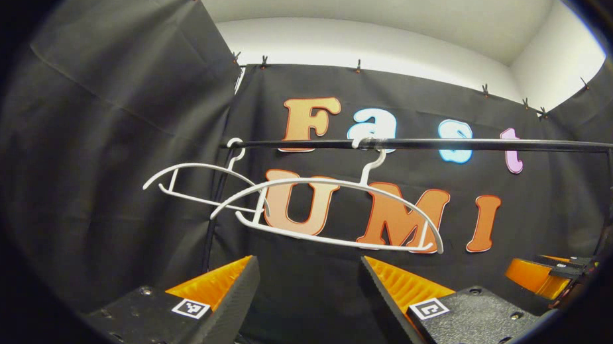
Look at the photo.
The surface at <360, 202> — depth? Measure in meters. 0.739 meters.
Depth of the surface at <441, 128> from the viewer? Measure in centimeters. 72.4 centimeters.
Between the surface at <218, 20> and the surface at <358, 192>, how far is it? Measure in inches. 106.8 inches.
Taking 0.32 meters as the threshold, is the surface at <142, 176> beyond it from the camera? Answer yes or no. Yes.
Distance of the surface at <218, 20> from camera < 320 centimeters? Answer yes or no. Yes.
